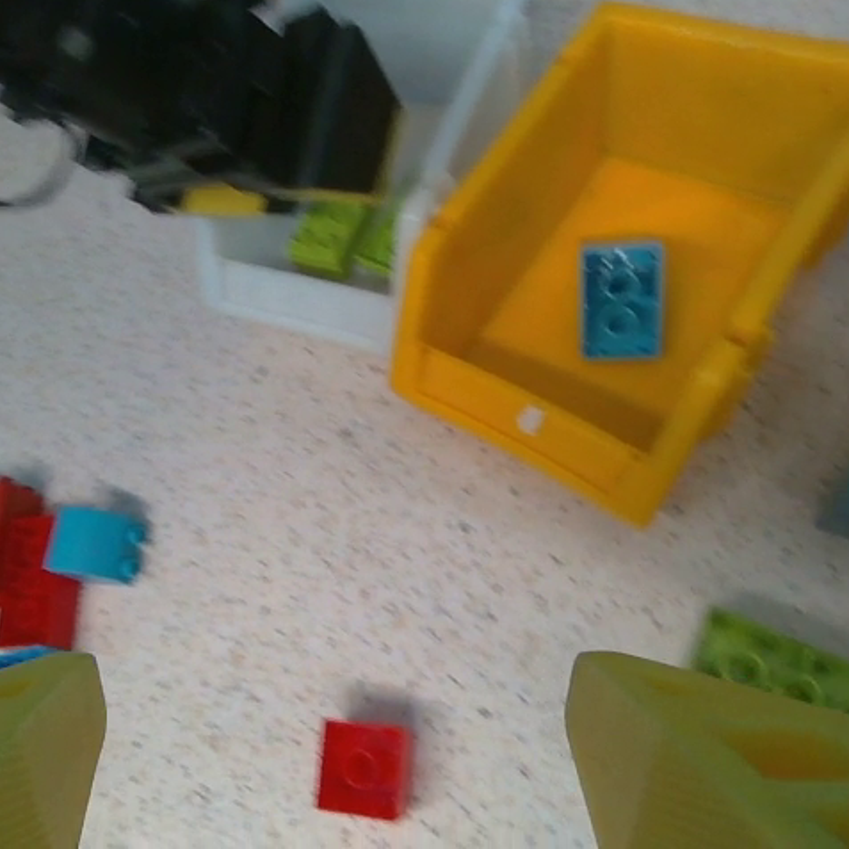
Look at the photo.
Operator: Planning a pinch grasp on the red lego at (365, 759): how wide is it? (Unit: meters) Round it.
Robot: approx. 0.03m
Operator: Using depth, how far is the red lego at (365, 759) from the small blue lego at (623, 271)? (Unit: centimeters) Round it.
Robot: approx. 22cm
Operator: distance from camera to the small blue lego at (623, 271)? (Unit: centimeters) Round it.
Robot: approx. 29cm
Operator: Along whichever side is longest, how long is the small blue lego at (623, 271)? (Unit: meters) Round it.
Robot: approx. 0.05m
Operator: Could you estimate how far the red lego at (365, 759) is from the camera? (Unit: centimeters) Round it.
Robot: approx. 26cm
